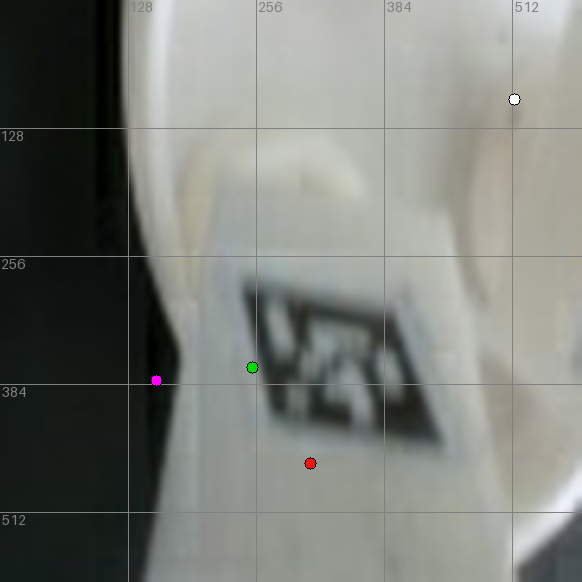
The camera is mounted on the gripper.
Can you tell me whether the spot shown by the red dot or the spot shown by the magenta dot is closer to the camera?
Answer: The spot shown by the red dot
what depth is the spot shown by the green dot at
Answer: About 111 millimeters
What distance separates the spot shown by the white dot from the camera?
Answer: About 188 millimeters
